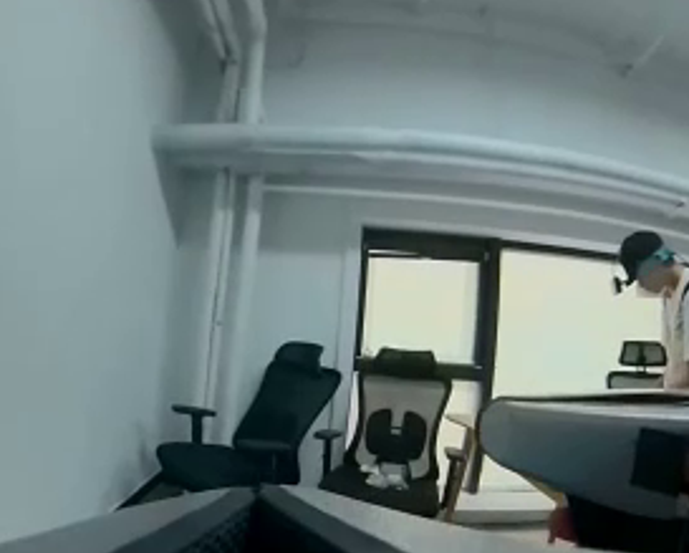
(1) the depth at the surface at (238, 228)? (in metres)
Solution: 2.007 metres.
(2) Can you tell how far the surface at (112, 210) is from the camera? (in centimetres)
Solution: 138.0 centimetres.
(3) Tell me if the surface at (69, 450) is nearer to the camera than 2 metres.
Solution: Yep.
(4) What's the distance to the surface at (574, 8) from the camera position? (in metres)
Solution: 2.141 metres.
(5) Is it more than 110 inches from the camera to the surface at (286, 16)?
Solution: Nope.
